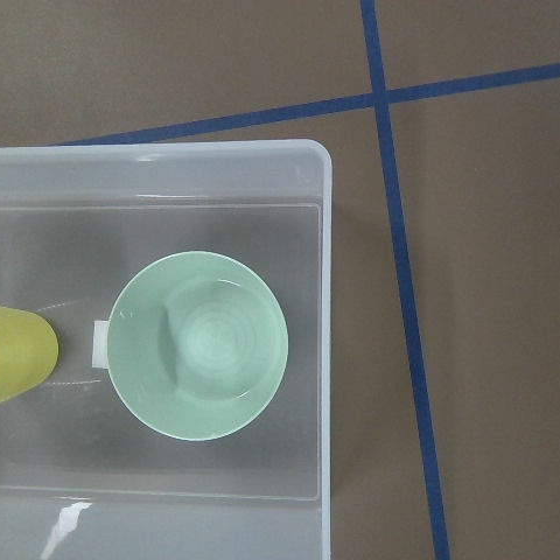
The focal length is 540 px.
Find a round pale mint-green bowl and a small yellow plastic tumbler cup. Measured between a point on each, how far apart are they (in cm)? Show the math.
Round pale mint-green bowl: at (200, 341), depth ~ 39.1 cm
Small yellow plastic tumbler cup: at (5, 349), depth ~ 33.7 cm
Gap across the image ~ 10.9 cm
Depth gap = 39.1 - 33.7 = 5.4 cm
Straight-line distance = sqrt(gap across the image**2 + depth gap**2) = sqrt(10.9**2 + 5.4**2) = 12.2 cm
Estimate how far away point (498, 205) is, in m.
0.38
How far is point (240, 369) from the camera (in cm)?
38.7
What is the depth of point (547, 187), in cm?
37.4
